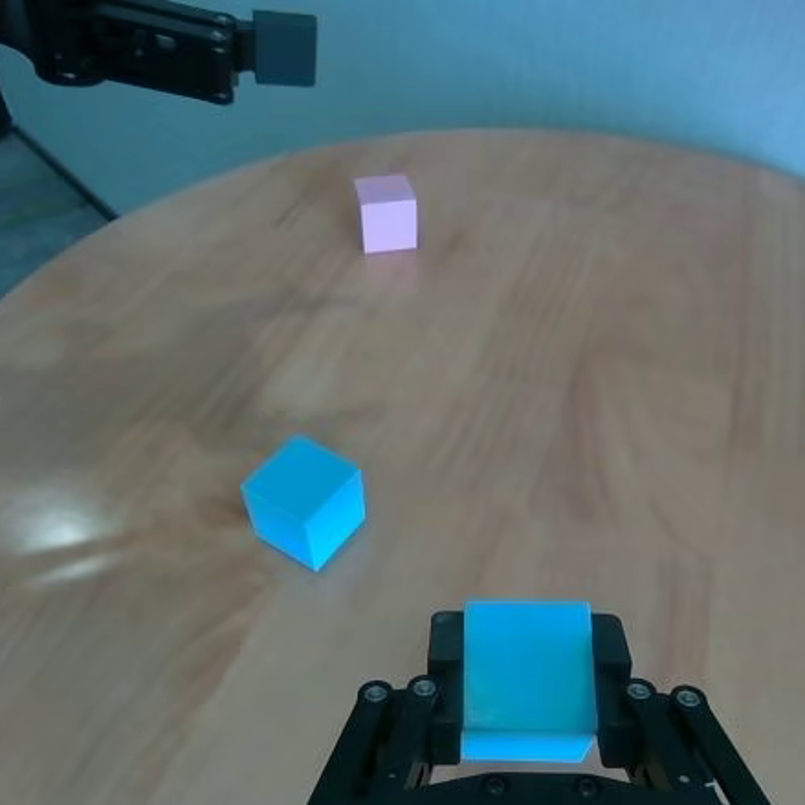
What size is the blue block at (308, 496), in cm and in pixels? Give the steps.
True span ~ 4.2 cm
Endpoints: (267, 542), (343, 459)
Span in pixels = sqrt((343 - 267)**2 + (542 - 459)**2) = 113 px
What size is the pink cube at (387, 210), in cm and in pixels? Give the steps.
True span ~ 4.0 cm
Endpoints: (383, 177), (393, 249)
Span in pixels = sqrt((393 - 383)**2 + (249 - 177)**2) = 73 px
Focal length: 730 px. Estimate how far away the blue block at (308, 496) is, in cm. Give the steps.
Depth = focal length * true span / span in pixels = 730 * 4.2 / 113 = 27.1 cm
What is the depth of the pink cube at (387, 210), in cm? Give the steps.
Depth = focal length * true span / span in pixels = 730 * 4.0 / 73 = 40.0 cm
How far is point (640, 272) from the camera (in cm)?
40.9
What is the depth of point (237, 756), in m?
0.221
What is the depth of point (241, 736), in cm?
22.5
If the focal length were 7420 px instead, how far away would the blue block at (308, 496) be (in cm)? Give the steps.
Depth = focal length * true span / span in pixels = 7420 * 4.2 / 113 = 275.8 cm
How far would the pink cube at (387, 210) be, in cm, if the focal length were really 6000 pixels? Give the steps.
Depth = focal length * true span / span in pixels = 6000 * 4.0 / 73 = 328.8 cm
